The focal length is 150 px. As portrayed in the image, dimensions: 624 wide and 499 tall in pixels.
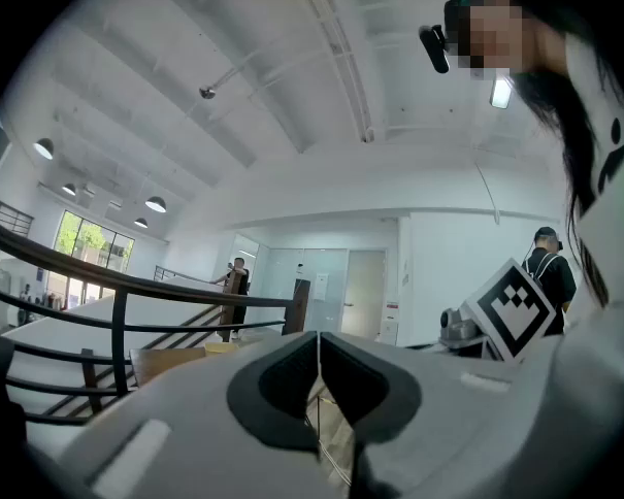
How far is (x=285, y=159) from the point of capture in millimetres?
2738

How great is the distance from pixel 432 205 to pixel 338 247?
8.116ft

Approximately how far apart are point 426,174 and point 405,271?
4.228ft

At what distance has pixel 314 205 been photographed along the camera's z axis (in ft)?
6.831

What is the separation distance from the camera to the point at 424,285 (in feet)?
4.275

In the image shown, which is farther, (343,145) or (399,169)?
(343,145)

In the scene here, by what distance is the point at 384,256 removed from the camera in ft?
11.190

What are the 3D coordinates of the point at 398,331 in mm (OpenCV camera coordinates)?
(1441, 1365, 2215)

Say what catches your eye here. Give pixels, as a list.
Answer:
- railing (122, 290)
- ceiling (295, 81)

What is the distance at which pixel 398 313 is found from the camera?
2.376 metres

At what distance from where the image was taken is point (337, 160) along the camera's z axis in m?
2.189

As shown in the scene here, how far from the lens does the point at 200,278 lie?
3.077 meters

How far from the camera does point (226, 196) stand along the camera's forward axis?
10.491ft

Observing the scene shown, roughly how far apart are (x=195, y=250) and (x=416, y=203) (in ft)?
14.930

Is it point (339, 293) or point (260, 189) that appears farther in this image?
point (339, 293)

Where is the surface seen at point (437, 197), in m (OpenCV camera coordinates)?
(1.416, -0.607, 1.444)

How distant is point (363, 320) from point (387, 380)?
3.630 m

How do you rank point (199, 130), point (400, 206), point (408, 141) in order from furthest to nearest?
point (199, 130) → point (408, 141) → point (400, 206)
